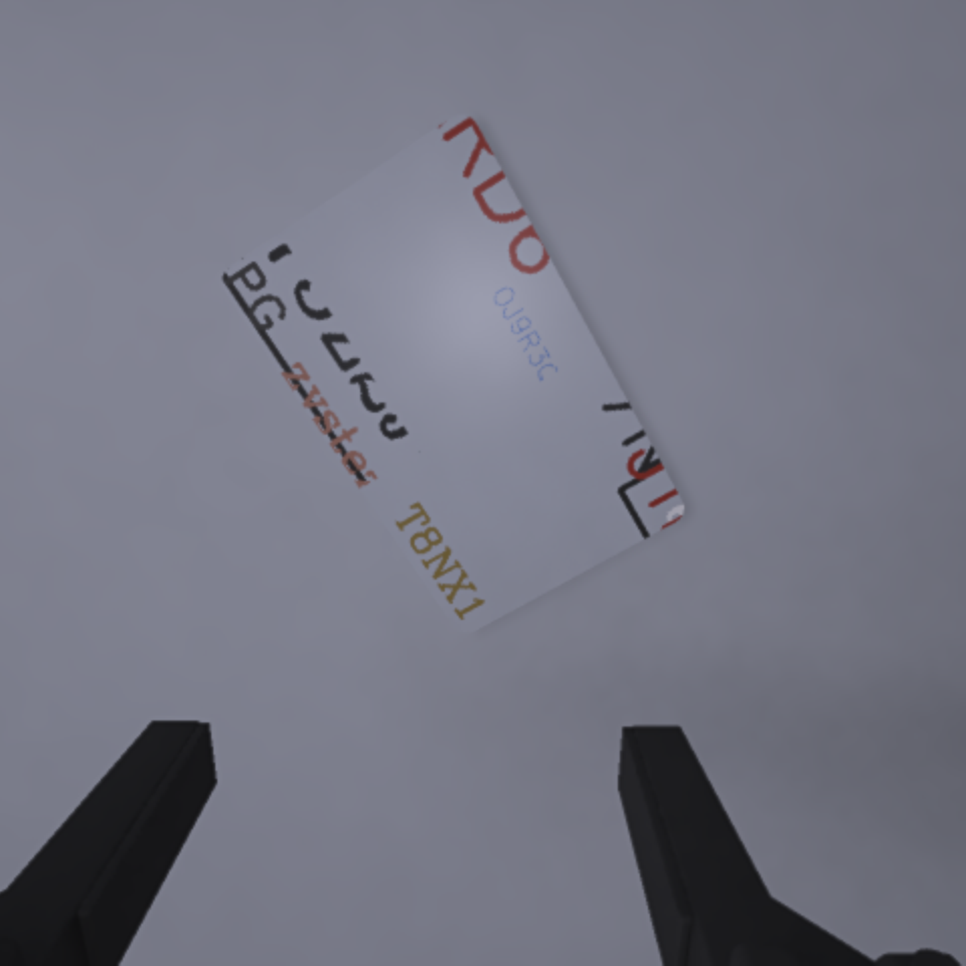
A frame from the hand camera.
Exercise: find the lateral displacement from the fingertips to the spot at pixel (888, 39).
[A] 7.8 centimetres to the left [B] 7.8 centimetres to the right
[B] 7.8 centimetres to the right

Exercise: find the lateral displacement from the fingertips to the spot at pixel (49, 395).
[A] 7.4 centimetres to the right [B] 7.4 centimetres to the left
[B] 7.4 centimetres to the left

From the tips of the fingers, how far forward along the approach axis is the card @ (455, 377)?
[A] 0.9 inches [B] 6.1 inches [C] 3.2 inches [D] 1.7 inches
[D] 1.7 inches

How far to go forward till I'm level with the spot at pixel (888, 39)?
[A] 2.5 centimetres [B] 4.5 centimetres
[B] 4.5 centimetres

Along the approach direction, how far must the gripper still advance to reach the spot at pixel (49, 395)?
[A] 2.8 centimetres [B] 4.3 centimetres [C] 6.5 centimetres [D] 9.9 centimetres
[B] 4.3 centimetres

